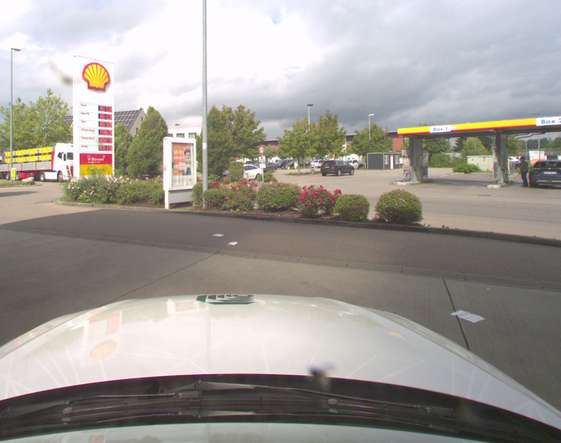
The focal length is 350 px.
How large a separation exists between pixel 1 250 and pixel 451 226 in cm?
1057

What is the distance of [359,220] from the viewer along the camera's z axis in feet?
30.7

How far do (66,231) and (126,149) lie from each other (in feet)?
103

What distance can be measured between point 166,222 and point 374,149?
5263cm

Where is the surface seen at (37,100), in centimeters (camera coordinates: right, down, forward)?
(-4258, -2039, 5254)

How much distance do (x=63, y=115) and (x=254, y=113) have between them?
4197 cm

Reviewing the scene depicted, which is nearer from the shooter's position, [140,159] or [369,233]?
[369,233]

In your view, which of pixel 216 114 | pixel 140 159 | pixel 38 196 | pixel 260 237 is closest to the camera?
pixel 260 237

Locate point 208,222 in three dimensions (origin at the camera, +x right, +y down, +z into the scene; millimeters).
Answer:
(-2008, 32, 9512)

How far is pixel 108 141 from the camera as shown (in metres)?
16.4

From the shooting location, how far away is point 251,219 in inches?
388

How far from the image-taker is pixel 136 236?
7.56 m

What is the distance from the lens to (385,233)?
8232mm

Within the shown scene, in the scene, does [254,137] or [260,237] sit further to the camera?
[254,137]

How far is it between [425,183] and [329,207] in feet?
58.3

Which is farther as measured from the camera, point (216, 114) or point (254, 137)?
point (254, 137)

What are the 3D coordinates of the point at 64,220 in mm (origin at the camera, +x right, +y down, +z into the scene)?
(-6494, 55, 9665)

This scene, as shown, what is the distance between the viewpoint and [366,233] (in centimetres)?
826

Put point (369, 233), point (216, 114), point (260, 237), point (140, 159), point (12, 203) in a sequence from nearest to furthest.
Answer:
point (260, 237) < point (369, 233) < point (12, 203) < point (216, 114) < point (140, 159)

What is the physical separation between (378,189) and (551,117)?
29.1 ft

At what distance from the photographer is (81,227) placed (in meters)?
8.61

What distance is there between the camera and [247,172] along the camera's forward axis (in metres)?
25.2

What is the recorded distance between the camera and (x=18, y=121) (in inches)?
2337
